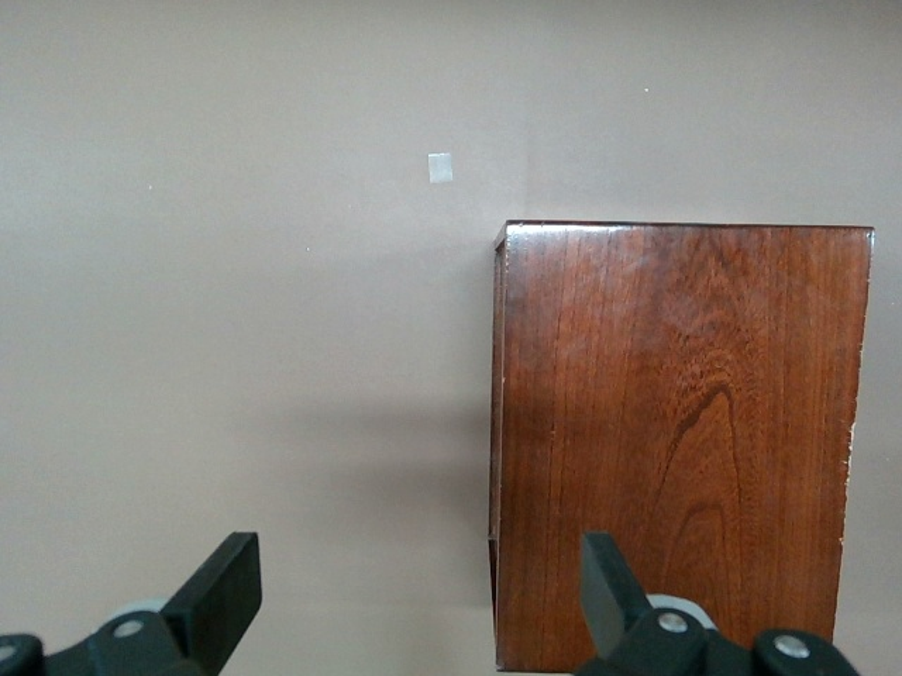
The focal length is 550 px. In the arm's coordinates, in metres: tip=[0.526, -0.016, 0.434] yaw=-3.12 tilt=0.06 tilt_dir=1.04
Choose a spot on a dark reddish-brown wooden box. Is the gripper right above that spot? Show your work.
Dark reddish-brown wooden box: at (678, 437)
Spot straight below the gripper: (459, 344)
Error right in the image ≈ 0.164 m
Error up in the image ≈ -0.042 m
Image right, in the arm's axes = (cos(yaw), sin(yaw)) = (cos(-3.12), sin(-3.12)) = (-1.000, -0.022)
Image up, in the arm's axes = (-sin(yaw), cos(yaw)) = (0.022, -1.000)
Move = error right × image right + error up × image up = 0.164 × (-1.000, -0.022) + (-0.042) × (0.022, -1.000) = (-0.165, 0.038) m
Goal = tip + move = (0.526, -0.016) + (-0.165, 0.038) = (0.361, 0.022) m
Length of the move = √((-0.165)² + 0.038²) = 0.169 m
Lined up (within 0.02 m)? 0.169 ≥ 0.02, so no
